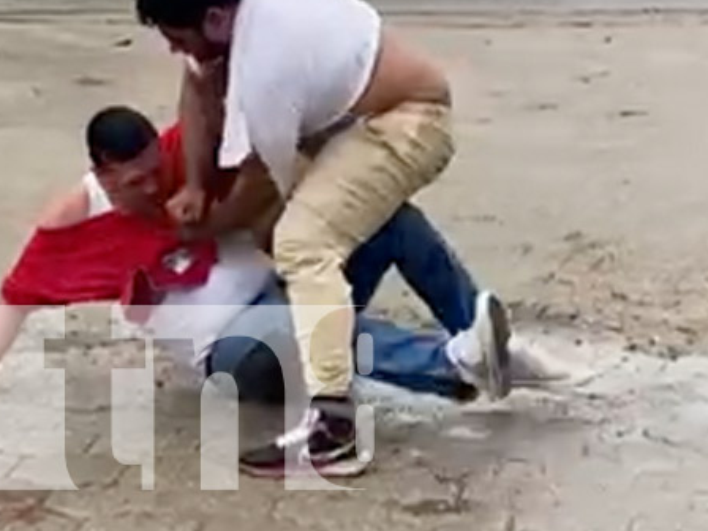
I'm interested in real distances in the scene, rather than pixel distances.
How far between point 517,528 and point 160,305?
1066 mm

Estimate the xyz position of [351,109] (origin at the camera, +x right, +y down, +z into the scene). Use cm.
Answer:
(0, -32, 439)

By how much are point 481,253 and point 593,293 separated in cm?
51

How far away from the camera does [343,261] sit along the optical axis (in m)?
4.49

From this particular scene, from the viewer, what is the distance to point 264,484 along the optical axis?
14.2 ft

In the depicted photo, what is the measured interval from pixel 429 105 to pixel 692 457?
915 mm

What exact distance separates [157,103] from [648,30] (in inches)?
110

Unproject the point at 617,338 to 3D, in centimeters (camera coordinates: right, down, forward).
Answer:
(65, 18, 524)

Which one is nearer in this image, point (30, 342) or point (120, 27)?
point (30, 342)

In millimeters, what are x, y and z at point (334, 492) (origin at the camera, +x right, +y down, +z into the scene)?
(-39, 453, 4269)

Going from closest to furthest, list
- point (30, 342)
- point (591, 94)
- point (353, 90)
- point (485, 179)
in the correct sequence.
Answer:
point (353, 90) < point (30, 342) < point (485, 179) < point (591, 94)

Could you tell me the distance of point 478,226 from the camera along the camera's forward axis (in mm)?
6342

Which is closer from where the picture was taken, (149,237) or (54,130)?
(149,237)

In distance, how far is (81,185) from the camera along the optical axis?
15.8 ft

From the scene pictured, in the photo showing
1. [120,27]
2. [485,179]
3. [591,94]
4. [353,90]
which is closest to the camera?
[353,90]

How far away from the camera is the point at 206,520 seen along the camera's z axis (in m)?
4.14

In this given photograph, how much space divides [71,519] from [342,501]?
1.74ft

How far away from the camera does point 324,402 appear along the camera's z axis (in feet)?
14.4

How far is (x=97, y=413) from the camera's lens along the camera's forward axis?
475 cm

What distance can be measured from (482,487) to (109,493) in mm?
748

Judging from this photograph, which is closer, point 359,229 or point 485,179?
point 359,229

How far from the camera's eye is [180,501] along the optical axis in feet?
13.9

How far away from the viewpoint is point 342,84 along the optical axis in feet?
14.3
